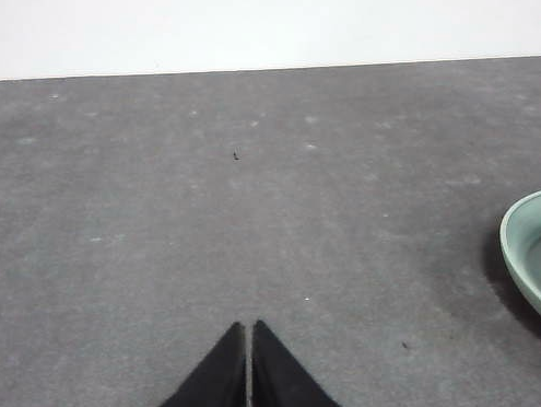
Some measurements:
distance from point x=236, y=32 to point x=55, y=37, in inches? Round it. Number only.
9
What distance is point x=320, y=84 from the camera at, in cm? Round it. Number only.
66
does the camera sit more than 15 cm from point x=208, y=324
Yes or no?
Yes.
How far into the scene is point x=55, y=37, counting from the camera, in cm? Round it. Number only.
64
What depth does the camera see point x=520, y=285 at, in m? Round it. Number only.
0.29
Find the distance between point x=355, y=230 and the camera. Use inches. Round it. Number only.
15
